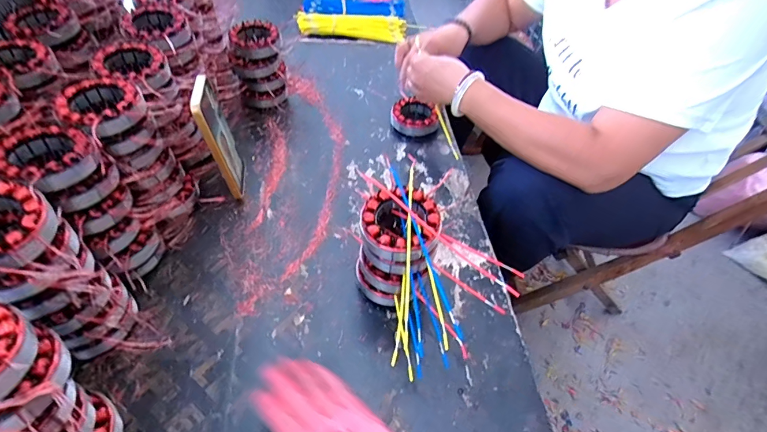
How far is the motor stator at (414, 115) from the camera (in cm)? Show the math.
Opposite edges: (389, 120), (438, 120)
True size ≈ 8.9 cm
Apparent size = 438 − 389 = 49 px
Focal length ≈ 410 px
Distance = focal length × true size ÷ apparent size = 410 × 8.9 ÷ 49 = 74.5 cm
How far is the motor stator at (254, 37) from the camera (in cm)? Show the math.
Opposite edges: (228, 38), (280, 38)
True size ≈ 8.8 cm
Apparent size = 280 − 228 = 52 px
Distance = focal length × true size ÷ apparent size = 410 × 8.8 ÷ 52 = 69.4 cm
